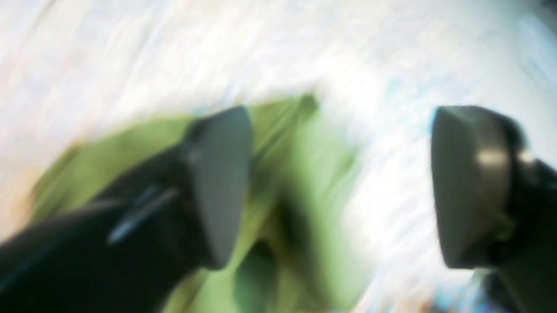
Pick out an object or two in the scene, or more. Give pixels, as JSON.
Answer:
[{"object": "crumpled t-shirt", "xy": [311, 193]}]

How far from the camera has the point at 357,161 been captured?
1.386 feet

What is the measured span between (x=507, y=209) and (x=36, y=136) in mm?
332

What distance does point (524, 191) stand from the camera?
0.07 m

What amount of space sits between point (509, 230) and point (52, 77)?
1.169 ft

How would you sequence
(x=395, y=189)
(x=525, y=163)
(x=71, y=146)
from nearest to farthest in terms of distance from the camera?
1. (x=525, y=163)
2. (x=71, y=146)
3. (x=395, y=189)

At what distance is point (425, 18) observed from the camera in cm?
58.0

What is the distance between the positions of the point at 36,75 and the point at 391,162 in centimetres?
33.9

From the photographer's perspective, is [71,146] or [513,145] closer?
[513,145]

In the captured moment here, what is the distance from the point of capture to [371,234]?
38.9 centimetres

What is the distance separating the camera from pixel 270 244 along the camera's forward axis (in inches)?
12.22

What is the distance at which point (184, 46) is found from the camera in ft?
1.30

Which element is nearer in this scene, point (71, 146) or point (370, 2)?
point (71, 146)

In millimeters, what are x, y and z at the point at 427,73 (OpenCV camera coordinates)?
(218, -121, 531)

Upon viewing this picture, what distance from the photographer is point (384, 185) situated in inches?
16.61

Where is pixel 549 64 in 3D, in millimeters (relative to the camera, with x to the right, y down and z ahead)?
(547, -188, 689)

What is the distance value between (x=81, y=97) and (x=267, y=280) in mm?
208

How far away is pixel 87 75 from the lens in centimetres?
35.1
